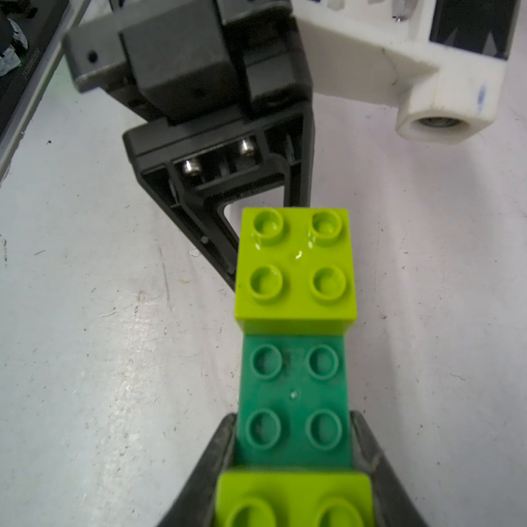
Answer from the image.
Tell me if the lime brick at (295, 277) is wider than 3 in.
=> No.
Along the viewing direction, how far away is the dark green rectangular brick at (292, 368) in inches?
=> 3.3 in.
What depth does the camera see the lime brick at (295, 277) at in inches?
=> 3.2 in.
